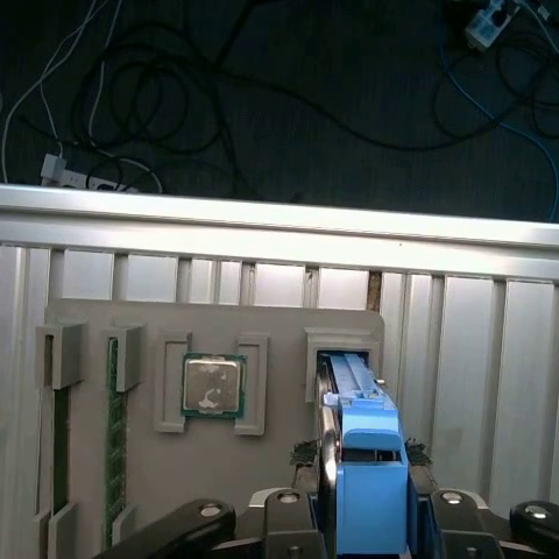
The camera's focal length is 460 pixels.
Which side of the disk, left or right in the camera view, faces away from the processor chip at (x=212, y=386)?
Right
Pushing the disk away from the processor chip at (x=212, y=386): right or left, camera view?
Right
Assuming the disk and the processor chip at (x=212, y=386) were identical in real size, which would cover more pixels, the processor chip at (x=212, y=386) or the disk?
The disk
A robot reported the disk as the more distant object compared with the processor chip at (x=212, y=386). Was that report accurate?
No
